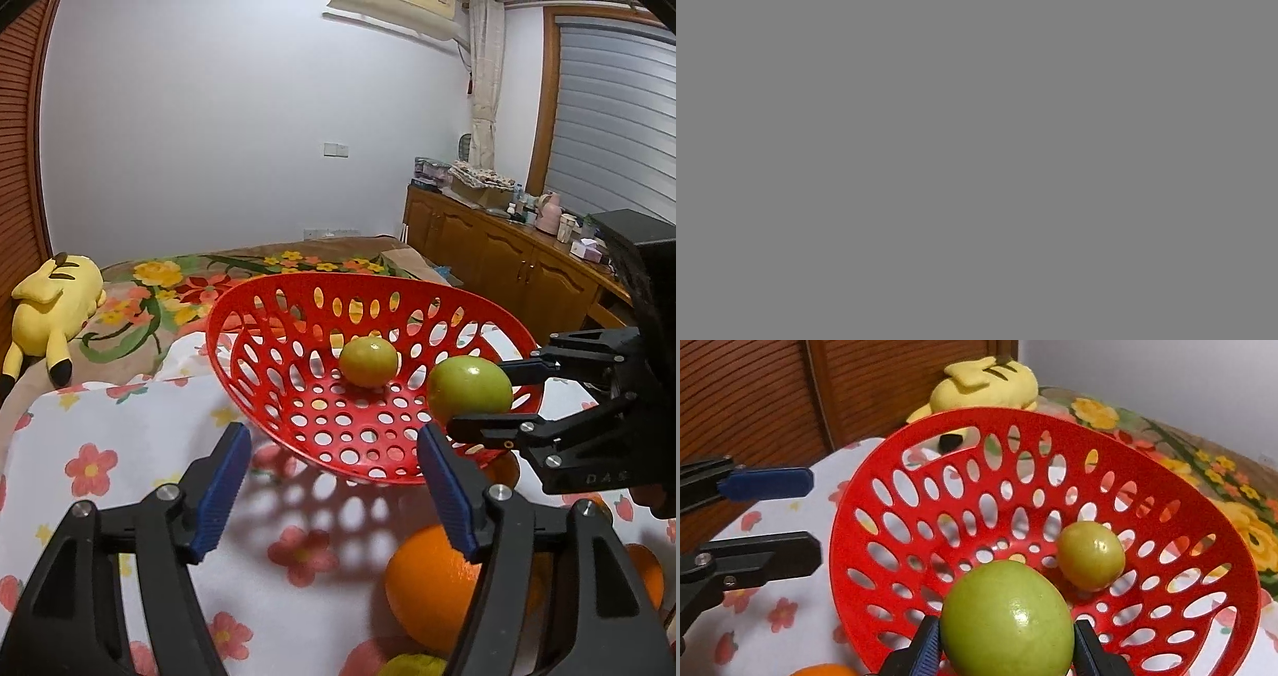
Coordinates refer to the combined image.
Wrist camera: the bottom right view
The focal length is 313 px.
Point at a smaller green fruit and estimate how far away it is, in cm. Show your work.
Location: (1092, 555)
Edge pixels: (1060, 531), (1116, 578)
Apparent size = √((1116 - 1060)² + (578 - 531)²) = 73 px
True size ≈ 5.3 cm
Distance = focal length × true size / apparent size = 313 × 5.3 / 73 = 22.7 cm
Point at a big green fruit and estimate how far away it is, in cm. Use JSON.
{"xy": [1008, 631], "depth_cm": 9.4}
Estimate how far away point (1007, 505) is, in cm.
26.2
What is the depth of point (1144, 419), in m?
1.10
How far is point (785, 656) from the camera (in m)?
0.19
